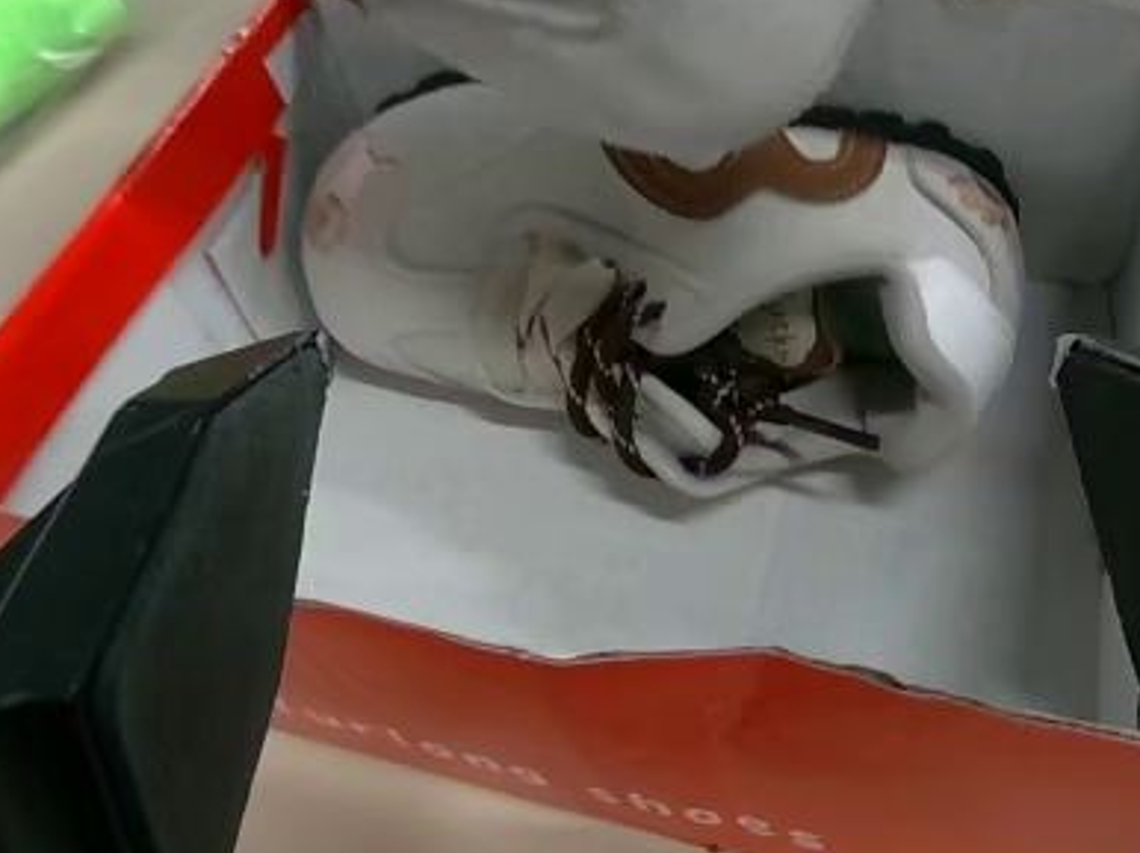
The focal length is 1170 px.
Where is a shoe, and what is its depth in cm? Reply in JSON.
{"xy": [798, 302], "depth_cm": 22.0}
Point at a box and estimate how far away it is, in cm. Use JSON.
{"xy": [846, 677], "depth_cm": 13.0}
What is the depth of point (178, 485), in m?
0.071
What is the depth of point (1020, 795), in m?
0.140
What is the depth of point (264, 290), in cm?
26.7
